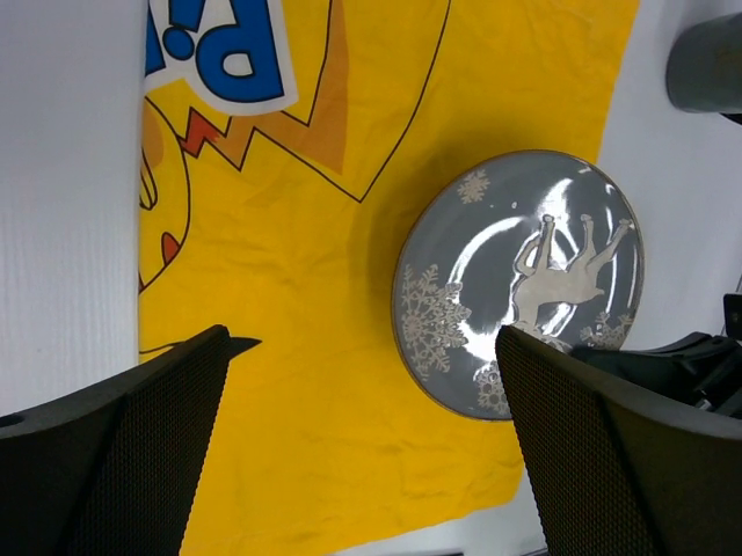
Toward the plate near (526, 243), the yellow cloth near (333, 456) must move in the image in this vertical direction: up.
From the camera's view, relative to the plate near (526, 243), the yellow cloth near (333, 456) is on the left.
